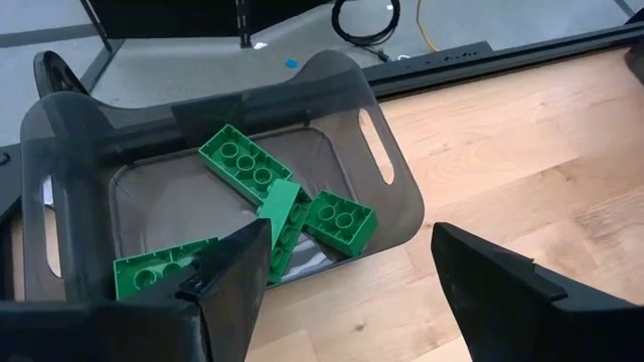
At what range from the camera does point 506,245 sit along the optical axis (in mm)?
274

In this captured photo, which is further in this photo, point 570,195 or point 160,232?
point 570,195

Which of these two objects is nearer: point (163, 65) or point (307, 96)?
point (307, 96)

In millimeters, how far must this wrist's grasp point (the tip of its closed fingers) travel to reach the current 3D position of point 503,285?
49

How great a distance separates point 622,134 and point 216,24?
1337 mm

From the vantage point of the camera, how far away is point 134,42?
1294mm

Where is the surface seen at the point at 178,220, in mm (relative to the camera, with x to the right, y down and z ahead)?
(-108, 27, 241)

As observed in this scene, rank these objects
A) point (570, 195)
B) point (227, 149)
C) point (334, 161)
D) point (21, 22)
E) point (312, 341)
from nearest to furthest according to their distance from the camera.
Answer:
1. point (312, 341)
2. point (227, 149)
3. point (334, 161)
4. point (570, 195)
5. point (21, 22)

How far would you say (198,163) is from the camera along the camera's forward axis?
25.9 cm

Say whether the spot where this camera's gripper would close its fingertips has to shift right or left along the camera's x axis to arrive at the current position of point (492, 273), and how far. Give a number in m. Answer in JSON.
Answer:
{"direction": "right", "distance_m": 0.028}

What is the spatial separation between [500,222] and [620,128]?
204 millimetres

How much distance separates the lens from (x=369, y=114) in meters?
0.22

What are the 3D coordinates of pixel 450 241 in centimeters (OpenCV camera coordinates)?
(3.6, 1.6, 9.3)

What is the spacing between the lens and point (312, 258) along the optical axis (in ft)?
0.80

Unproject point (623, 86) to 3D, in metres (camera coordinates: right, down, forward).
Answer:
(0.349, -0.114, 0.377)

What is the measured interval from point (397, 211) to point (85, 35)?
1.56 meters

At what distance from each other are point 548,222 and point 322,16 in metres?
1.47

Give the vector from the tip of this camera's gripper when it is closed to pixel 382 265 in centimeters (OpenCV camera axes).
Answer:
(3.5, 4.4, 14.2)

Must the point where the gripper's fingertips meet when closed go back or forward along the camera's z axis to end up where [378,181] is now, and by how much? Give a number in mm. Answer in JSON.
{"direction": "forward", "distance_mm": 122}

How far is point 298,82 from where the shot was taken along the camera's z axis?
0.787ft

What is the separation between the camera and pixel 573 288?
0.06m

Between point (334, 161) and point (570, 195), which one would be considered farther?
point (570, 195)

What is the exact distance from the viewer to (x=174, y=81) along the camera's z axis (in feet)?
4.09

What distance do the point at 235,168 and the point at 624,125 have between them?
41.2 cm

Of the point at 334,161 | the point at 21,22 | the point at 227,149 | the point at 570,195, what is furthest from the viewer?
the point at 21,22

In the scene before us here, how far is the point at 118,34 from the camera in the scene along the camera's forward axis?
124.1 centimetres

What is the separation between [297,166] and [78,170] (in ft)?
0.50
